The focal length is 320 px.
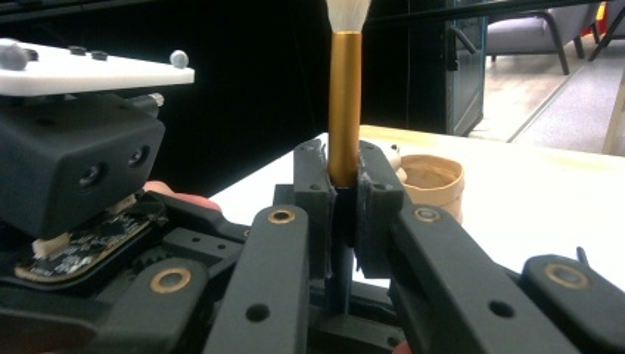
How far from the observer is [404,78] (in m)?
1.380

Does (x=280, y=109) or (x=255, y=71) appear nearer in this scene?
(x=255, y=71)

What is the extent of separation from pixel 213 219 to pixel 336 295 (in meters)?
0.061

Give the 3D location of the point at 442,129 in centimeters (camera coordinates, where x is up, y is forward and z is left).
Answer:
(23.3, 156.0, -63.7)

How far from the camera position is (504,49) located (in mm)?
2823

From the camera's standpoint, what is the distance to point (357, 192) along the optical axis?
3.50 inches

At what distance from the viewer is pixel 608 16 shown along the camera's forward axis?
3075mm

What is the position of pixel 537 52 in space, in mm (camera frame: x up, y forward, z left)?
(1086, 2775, -1965)

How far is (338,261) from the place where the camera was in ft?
0.298

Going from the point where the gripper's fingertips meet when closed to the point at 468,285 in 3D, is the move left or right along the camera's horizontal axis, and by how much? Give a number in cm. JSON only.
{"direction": "right", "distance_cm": 1.7}

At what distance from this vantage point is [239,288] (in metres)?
0.052

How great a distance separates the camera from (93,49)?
0.891m

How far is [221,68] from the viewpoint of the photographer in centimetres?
115.6

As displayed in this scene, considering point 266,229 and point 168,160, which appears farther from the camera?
point 168,160

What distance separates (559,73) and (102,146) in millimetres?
3582

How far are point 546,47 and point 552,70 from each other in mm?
254

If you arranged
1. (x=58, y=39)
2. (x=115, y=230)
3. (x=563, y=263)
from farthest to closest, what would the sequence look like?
(x=58, y=39), (x=115, y=230), (x=563, y=263)

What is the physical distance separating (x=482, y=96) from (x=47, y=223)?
227.3 centimetres

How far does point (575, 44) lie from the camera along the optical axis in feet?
9.925

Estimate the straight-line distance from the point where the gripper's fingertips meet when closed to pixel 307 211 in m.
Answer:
0.032

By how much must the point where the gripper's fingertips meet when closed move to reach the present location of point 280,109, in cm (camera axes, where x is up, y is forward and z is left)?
(29.3, 126.1, 14.3)

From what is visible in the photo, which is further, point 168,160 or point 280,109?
point 280,109

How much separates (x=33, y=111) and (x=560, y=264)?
0.416ft

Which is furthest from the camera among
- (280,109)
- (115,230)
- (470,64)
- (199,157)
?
(470,64)

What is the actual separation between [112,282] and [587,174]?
0.477 metres

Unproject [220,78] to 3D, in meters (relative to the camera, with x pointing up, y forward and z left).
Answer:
(0.354, 1.158, 0.333)

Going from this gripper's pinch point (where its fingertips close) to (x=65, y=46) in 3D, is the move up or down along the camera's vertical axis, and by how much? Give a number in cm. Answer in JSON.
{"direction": "up", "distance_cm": 35.4}
